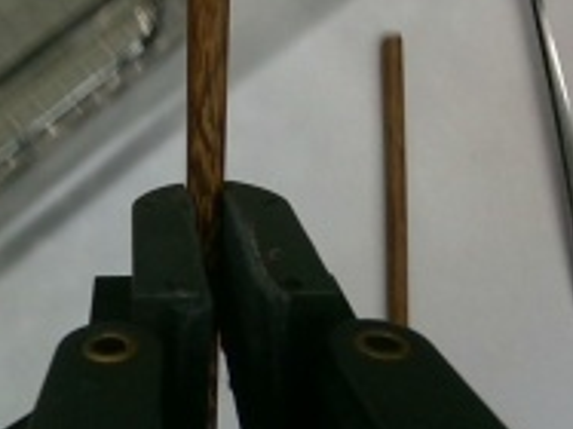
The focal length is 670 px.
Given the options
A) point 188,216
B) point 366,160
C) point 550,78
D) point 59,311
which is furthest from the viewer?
point 550,78

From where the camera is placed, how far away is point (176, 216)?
0.295 feet

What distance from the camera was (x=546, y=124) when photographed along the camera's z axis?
0.264 meters

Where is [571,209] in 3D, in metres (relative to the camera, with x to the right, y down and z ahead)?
(0.098, -0.002, 0.260)

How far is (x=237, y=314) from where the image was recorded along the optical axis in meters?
0.087

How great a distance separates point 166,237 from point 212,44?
25 mm

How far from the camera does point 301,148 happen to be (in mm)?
237

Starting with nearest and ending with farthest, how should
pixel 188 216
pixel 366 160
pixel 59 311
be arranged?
1. pixel 188 216
2. pixel 59 311
3. pixel 366 160

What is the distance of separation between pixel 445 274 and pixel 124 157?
0.117 m

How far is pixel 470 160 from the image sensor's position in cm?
25.4

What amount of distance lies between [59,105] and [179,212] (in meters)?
0.108

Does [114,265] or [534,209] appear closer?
[114,265]

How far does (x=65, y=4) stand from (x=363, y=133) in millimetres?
114

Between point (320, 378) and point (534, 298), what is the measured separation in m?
0.195

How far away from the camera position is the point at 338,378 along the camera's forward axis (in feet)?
0.225

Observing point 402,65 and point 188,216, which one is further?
point 402,65

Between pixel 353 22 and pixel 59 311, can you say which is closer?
pixel 59 311

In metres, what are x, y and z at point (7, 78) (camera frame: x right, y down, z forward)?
(-0.061, -0.030, 0.138)

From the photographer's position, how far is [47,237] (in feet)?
0.683

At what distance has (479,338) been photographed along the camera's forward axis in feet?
0.797

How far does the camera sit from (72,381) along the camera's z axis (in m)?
0.062

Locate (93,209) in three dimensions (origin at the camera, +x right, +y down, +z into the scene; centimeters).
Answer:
(-6.4, -0.1, 21.4)

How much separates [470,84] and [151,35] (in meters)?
0.125
